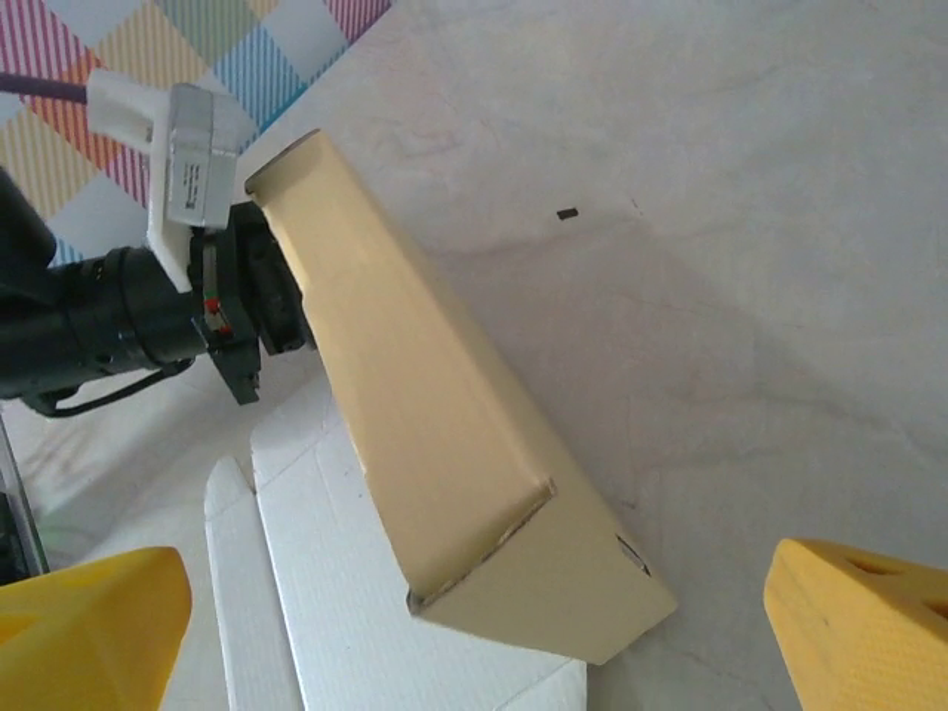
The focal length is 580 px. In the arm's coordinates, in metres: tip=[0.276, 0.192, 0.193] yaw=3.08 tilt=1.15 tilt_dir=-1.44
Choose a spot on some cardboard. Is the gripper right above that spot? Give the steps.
Cardboard: pixel (514, 556)
Where the gripper would land: (657, 707)
Offset right in the picture ≈ -0.005 m
Offset up in the picture ≈ 0.015 m
Picture right, in the arm's axes = (cos(yaw), sin(yaw)) = (cos(3.08), sin(3.08)) = (-0.998, 0.062)
Picture up, in the arm's axes = (-sin(yaw), cos(yaw)) = (-0.062, -0.998)
Move = offset right × picture right + offset up × picture up = -0.005 × (-0.998, 0.062) + 0.015 × (-0.062, -0.998) = (0.004, -0.015) m
Goal = tip + move = (0.276, 0.192) + (0.004, -0.015) = (0.280, 0.177) m
Distance to move = √(0.004² + (-0.015)²) = 0.016 m
Lined up (within 0.02 m)? 0.016 < 0.02, so yes
